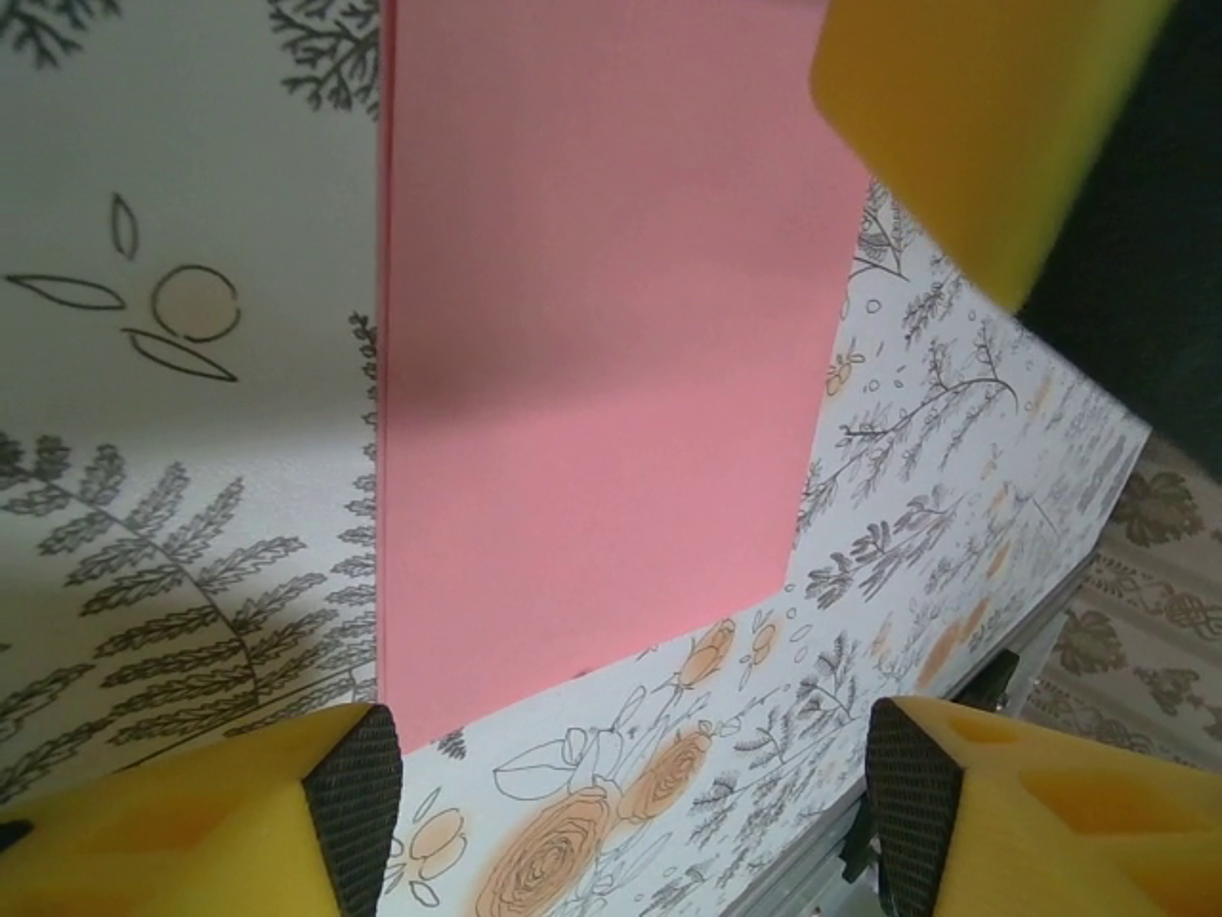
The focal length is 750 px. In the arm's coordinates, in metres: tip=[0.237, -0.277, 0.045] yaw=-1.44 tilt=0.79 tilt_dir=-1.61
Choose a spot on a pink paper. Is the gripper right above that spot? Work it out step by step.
Pink paper: pixel (625, 195)
Spot straight below the gripper: (483, 609)
Gap right in the picture ≈ 0.030 m
Gap up in the picture ≈ 0.056 m
Picture right, in the arm's axes = (cos(yaw), sin(yaw)) = (cos(-1.44), sin(-1.44)) = (0.130, -0.991)
Picture up, in the arm's axes = (-sin(yaw), cos(yaw)) = (0.991, 0.130)
Move = gap right × picture right + gap up × picture up = 0.030 × (0.130, -0.991) + 0.056 × (0.991, 0.130) = (0.059, -0.022) m
Target = tip + move = (0.237, -0.277) + (0.059, -0.022) = (0.296, -0.299) m
Distance to move = √(0.059² + (-0.022)²) = 0.063 m
Lined up (within 0.02 m)? 0.063 ≥ 0.02, so no
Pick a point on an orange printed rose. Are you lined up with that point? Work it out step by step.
Orange printed rose: pixel (673, 768)
Spot straight below the gripper: (483, 609)
Gap right in the picture ≈ 0.047 m
Gap up in the picture ≈ -0.089 m
Picture right, in the arm's axes = (cos(yaw), sin(yaw)) = (cos(-1.44), sin(-1.44)) = (0.130, -0.991)
Picture up, in the arm's axes = (-sin(yaw), cos(yaw)) = (0.991, 0.130)
Move = gap right × picture right + gap up × picture up = 0.047 × (0.130, -0.991) + (-0.089) × (0.991, 0.130) = (-0.082, -0.058) m
Target = tip + move = (0.237, -0.277) + (-0.082, -0.058) = (0.155, -0.335) m
Distance to move = √((-0.082)² + (-0.058)²) = 0.100 m
Lined up (within 0.02 m)? 0.100 ≥ 0.02, so no
